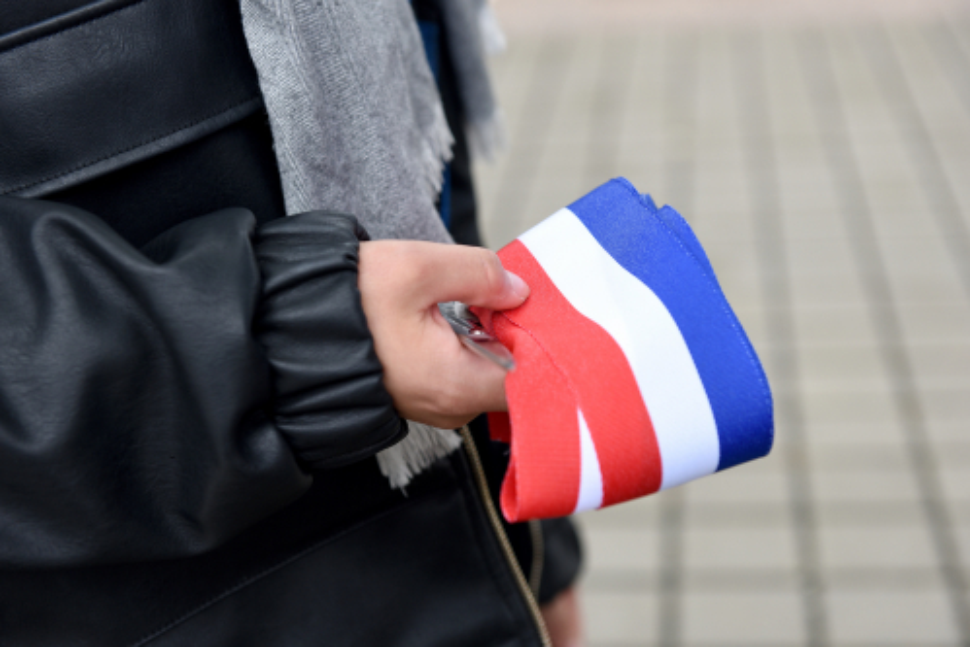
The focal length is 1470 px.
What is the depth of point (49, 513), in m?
0.969
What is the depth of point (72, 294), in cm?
95.7
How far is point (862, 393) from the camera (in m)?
2.603
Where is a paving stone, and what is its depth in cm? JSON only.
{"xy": [891, 618], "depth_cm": 211.5}
